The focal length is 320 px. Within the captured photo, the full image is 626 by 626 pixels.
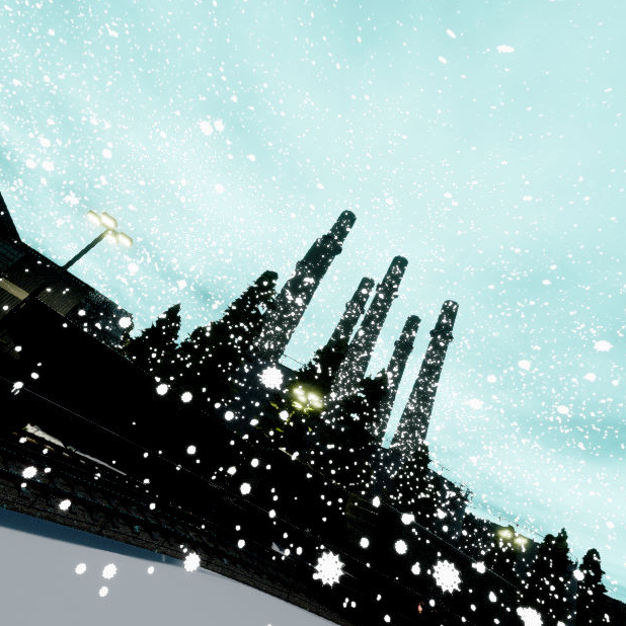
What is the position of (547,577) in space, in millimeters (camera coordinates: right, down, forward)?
(26300, 29870, 36209)

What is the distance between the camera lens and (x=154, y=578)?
748cm

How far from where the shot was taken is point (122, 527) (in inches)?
384

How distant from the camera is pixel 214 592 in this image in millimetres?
8755

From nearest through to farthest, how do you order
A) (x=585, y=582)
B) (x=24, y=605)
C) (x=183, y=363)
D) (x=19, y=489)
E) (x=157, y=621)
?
(x=24, y=605) < (x=157, y=621) < (x=19, y=489) < (x=183, y=363) < (x=585, y=582)

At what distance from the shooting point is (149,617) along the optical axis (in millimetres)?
5857

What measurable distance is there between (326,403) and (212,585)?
24.6 meters

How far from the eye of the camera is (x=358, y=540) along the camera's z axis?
16599 mm

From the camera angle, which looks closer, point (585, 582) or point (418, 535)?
point (418, 535)

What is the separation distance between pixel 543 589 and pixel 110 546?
152 ft

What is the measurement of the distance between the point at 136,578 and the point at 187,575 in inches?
91.7

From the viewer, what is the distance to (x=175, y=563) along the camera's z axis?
10.2m

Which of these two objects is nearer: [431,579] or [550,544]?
[431,579]

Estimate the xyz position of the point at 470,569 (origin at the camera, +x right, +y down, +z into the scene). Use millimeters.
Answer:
(8826, 14468, 18104)

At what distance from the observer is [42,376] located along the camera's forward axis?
11.8 metres

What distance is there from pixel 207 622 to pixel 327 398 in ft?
88.3

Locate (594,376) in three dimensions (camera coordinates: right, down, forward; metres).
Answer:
(5.56, 1.28, 6.39)

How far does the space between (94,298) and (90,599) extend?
20.3 m

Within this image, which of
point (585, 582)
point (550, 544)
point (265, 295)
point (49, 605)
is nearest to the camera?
point (49, 605)

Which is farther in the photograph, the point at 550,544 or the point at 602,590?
the point at 602,590

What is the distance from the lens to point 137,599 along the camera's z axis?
20.4 ft

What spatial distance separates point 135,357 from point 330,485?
599 inches

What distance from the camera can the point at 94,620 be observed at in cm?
494
